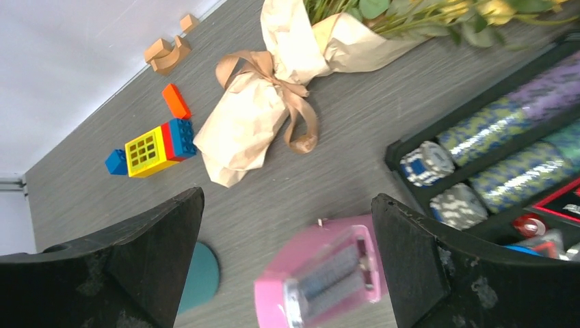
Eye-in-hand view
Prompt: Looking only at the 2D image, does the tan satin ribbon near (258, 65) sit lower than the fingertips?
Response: No

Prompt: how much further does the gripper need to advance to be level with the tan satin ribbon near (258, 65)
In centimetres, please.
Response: Roughly 27.4 cm

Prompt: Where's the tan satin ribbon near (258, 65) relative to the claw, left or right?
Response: Left

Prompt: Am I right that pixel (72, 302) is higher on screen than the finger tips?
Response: No

